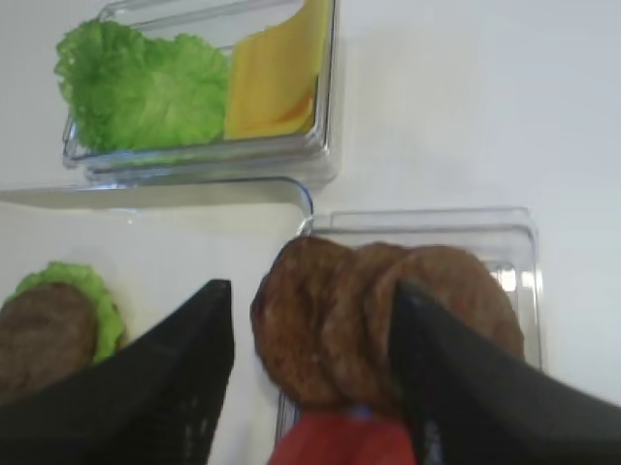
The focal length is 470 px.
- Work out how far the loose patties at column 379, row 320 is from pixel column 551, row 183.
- 0.146 metres
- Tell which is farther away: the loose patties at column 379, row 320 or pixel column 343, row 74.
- Pixel column 343, row 74
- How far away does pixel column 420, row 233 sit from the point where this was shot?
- 0.307 metres
